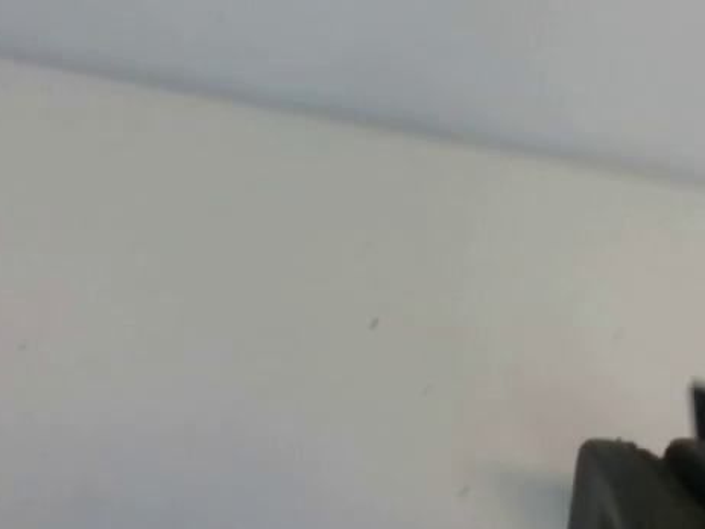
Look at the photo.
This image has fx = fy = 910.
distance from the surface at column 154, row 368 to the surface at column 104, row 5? 28.4cm
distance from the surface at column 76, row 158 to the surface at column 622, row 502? 44.3cm
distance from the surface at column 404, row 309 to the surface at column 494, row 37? 19.9cm
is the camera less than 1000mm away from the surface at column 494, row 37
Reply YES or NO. YES
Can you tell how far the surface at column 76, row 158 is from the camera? 49.2cm
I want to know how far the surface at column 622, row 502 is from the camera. 9.4cm
